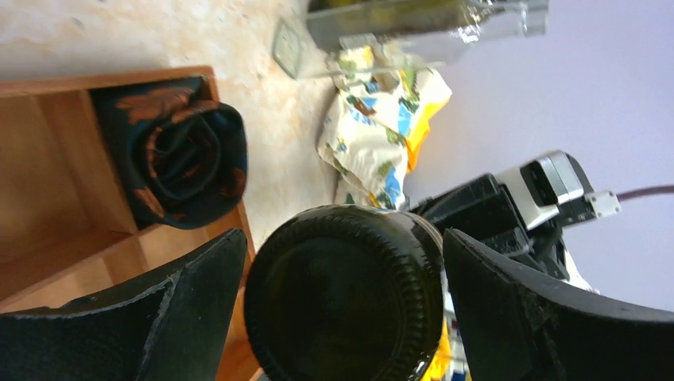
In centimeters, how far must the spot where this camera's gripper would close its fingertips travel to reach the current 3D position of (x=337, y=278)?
3.7

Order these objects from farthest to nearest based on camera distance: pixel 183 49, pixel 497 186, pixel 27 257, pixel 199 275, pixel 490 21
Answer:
pixel 497 186, pixel 490 21, pixel 183 49, pixel 27 257, pixel 199 275

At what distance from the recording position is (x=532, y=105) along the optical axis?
70.5 cm

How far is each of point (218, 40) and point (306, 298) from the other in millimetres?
271

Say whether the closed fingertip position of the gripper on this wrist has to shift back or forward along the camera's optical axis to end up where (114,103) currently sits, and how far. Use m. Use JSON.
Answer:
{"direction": "forward", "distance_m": 0.025}

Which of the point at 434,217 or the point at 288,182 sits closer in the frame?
the point at 434,217

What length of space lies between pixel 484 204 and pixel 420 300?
9.59 inches

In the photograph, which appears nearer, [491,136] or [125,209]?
[125,209]

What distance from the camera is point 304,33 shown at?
42.0cm

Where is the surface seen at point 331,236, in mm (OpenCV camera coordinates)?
(-3, 15, 113)

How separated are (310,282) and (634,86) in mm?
779

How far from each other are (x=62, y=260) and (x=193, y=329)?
12.7cm

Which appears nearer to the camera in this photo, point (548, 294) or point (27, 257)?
point (548, 294)

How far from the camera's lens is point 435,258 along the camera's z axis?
128mm

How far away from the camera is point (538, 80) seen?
27.05 inches

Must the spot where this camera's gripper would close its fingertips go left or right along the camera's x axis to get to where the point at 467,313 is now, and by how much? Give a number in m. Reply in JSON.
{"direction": "right", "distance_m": 0.043}

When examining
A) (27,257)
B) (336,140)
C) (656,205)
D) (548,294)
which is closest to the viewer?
(548,294)

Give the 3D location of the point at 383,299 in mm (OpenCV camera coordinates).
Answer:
(13, 35, 110)

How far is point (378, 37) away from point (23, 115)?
0.297 meters

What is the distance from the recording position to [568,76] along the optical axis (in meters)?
0.663

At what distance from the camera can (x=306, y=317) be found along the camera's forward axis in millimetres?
117

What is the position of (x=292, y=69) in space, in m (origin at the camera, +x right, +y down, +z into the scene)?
(-0.058, -0.143, 0.403)

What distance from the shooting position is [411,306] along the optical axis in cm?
10.6

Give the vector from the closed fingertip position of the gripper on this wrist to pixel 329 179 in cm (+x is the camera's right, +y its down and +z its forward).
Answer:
(-1.9, -3.5, 35.2)

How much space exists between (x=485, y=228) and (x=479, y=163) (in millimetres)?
500

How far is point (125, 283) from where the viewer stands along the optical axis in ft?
0.281

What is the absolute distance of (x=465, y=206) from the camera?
32.7cm
